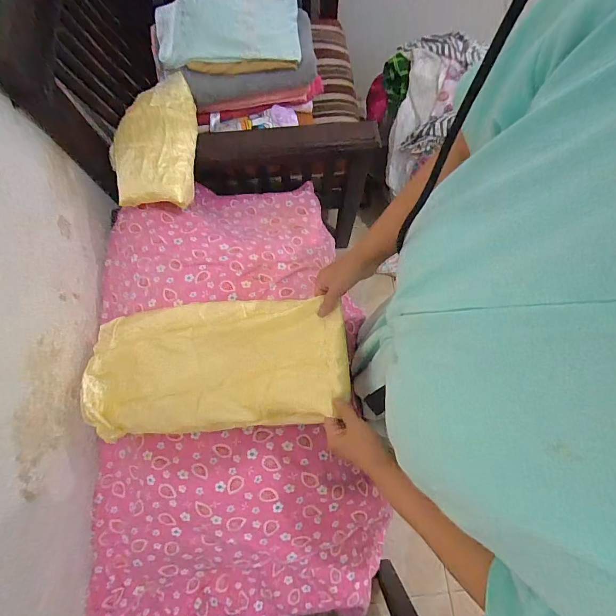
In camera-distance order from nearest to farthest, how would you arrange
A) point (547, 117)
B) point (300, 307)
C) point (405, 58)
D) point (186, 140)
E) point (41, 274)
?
point (547, 117) < point (300, 307) < point (41, 274) < point (186, 140) < point (405, 58)

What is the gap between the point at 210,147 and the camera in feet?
2.46

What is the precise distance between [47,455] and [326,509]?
47.5 cm

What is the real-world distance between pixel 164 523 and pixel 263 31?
966 mm

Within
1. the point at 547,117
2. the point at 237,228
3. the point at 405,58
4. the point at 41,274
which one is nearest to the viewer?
the point at 547,117

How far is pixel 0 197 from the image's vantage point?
1.920 feet

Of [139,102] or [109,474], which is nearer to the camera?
[109,474]

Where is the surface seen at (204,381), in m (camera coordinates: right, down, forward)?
(-0.170, 0.121, 0.593)

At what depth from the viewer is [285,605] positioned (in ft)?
2.16

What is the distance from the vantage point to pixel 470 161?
247mm

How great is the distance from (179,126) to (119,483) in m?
0.70

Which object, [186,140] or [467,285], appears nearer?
[467,285]

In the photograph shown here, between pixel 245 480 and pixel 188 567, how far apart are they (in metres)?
0.21

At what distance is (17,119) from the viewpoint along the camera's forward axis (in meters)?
0.59

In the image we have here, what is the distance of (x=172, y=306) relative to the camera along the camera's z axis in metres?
0.67

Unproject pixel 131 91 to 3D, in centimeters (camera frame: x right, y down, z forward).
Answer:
(-41.0, -50.4, 84.0)

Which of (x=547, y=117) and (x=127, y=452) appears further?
(x=127, y=452)

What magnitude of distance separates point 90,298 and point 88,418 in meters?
0.26

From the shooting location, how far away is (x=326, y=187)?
3.274 ft

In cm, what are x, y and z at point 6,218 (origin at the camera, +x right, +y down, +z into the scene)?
(-49.6, -14.7, 59.3)

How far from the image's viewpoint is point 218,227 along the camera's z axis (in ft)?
2.65

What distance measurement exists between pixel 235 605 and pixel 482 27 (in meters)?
1.70

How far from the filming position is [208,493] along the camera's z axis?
1.982ft
